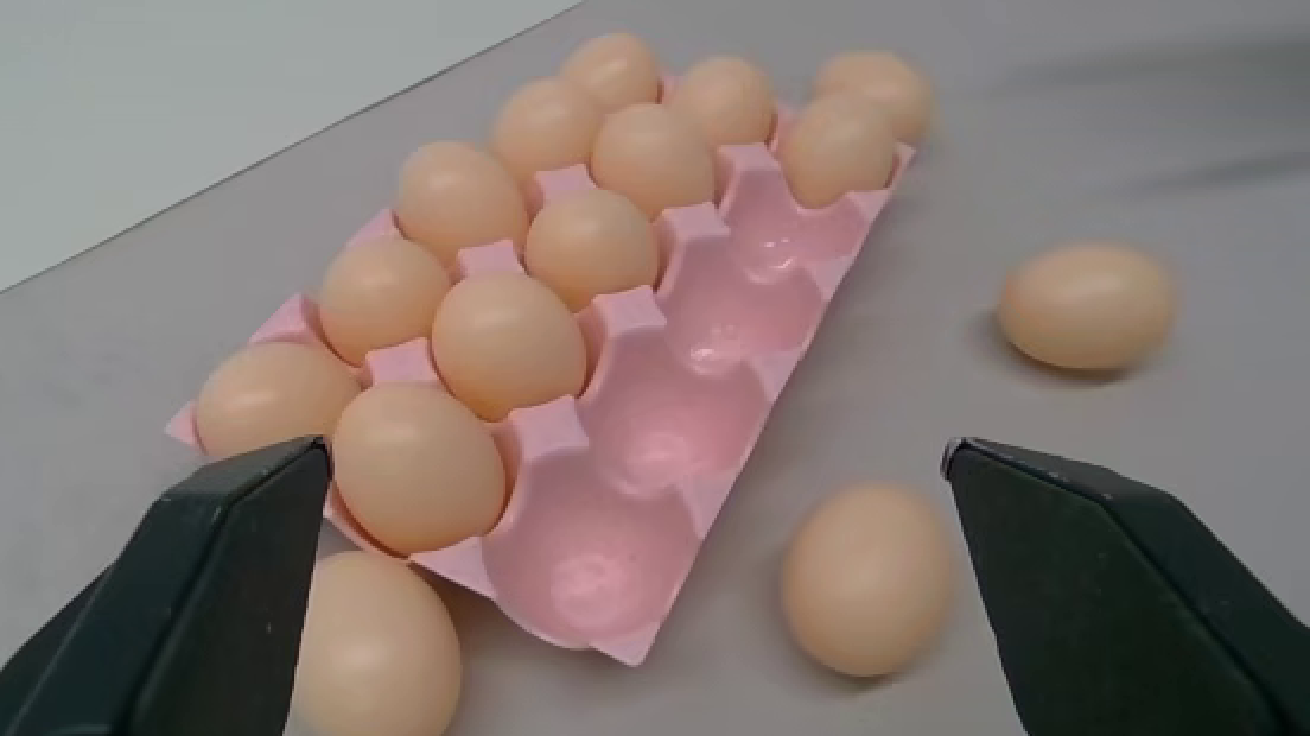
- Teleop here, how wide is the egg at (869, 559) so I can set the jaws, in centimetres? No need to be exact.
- 4 cm
